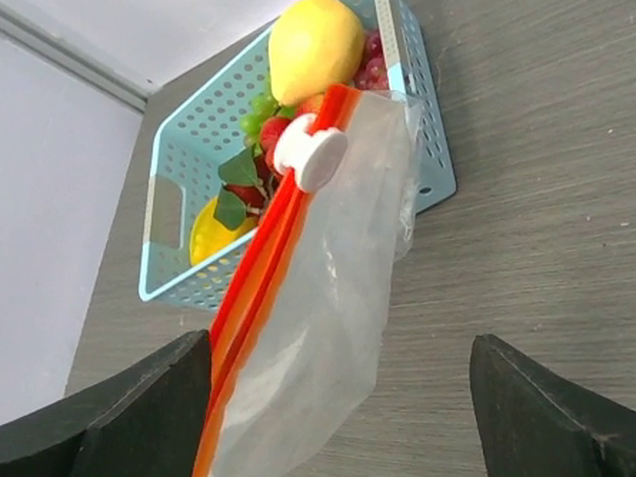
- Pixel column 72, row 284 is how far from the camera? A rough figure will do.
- about 81 centimetres
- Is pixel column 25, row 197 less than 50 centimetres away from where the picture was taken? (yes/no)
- no
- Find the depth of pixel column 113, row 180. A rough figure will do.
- about 88 centimetres
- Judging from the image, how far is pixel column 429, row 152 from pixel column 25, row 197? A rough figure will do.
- about 62 centimetres
